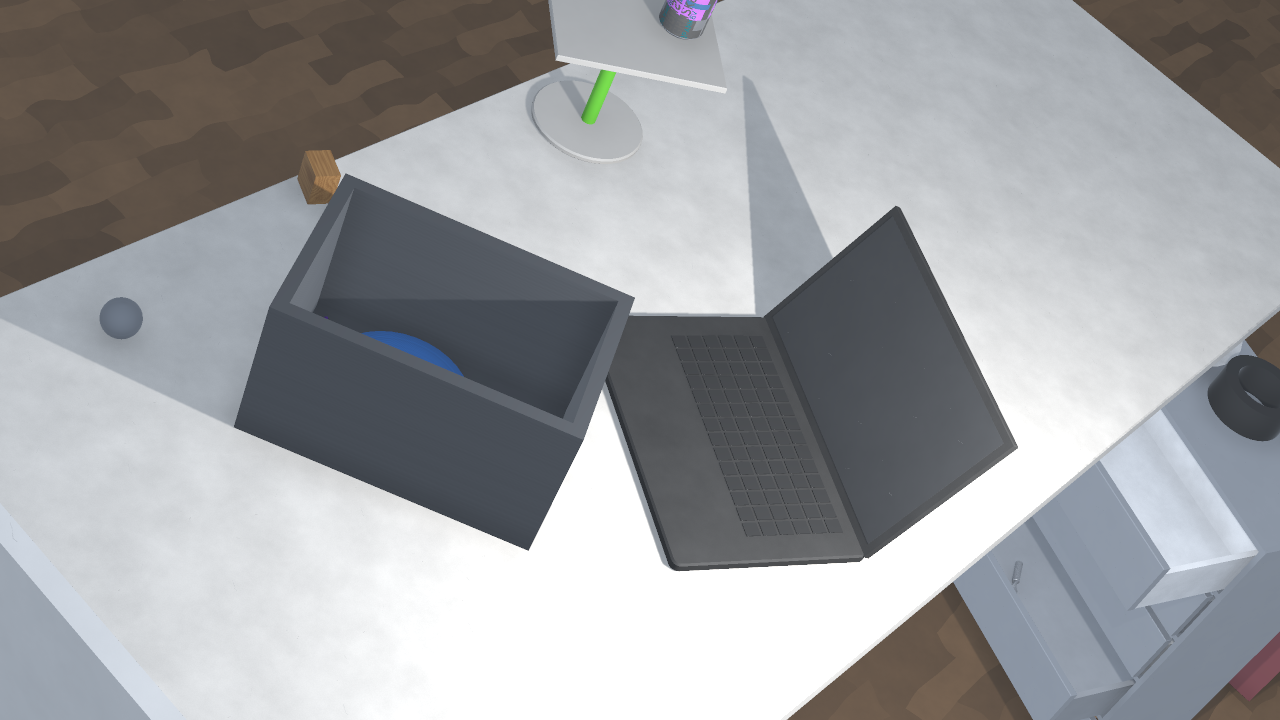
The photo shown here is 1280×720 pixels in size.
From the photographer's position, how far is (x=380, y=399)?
1.76 metres

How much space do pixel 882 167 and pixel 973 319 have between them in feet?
0.83

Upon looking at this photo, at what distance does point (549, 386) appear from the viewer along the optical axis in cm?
196.8

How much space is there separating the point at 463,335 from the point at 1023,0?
1.24 metres

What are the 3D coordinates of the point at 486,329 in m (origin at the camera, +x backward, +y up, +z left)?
(-1.936, 0.030, 0.152)

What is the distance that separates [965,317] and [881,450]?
14.18 inches

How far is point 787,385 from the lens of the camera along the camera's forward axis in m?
2.11

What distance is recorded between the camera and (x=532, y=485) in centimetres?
179.3

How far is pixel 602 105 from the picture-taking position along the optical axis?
2.33 metres

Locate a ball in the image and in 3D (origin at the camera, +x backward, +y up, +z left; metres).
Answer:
(121,318), at (-1.831, 0.039, 0.485)

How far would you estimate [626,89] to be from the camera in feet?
7.79

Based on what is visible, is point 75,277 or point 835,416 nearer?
point 75,277

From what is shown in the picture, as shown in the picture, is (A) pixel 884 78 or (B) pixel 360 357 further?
(A) pixel 884 78

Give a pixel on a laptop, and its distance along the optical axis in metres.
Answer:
(807,414), 2.084 metres

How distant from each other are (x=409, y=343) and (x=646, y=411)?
25.4 cm

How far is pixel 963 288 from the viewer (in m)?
2.34

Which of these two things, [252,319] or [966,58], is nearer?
[252,319]

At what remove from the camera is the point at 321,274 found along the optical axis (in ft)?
6.20

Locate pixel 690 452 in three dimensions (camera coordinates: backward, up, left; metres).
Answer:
(-1.993, -0.094, -0.051)
